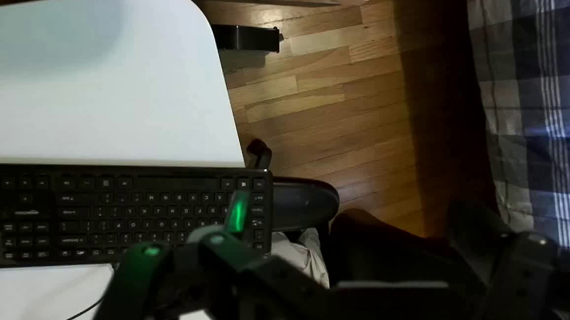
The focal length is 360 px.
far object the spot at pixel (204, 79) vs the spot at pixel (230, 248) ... The spot at pixel (204, 79)
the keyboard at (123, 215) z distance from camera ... 50.1cm
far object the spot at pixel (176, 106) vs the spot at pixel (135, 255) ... The spot at pixel (176, 106)
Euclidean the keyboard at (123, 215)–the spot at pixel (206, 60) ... 24.8cm
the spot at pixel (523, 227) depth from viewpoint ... 108.9cm
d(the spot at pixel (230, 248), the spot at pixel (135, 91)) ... 44.7cm
